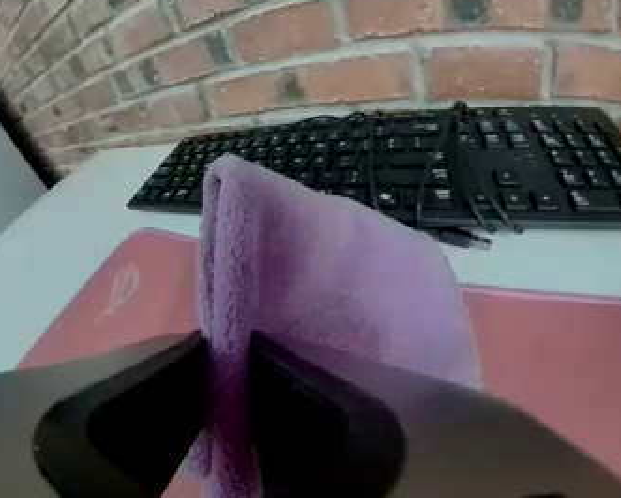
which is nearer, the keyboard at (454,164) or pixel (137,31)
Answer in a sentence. Between the keyboard at (454,164) and pixel (137,31), the one that comes first in depth is the keyboard at (454,164).
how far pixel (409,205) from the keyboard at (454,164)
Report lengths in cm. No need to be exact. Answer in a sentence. As the crow flies, pixel (409,205) to the keyboard at (454,164) is 5 cm.
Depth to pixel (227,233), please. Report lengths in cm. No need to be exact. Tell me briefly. From the lens, pixel (227,233) is about 10 cm away.
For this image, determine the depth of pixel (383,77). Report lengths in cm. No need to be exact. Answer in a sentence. From the viewpoint of this photo, pixel (383,77) is 24 cm away.
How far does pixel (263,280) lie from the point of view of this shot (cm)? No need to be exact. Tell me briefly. The distance between the lens and pixel (263,280) is 11 cm.
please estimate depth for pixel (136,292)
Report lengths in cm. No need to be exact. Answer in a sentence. From the look of it, pixel (136,292) is 19 cm from the camera.
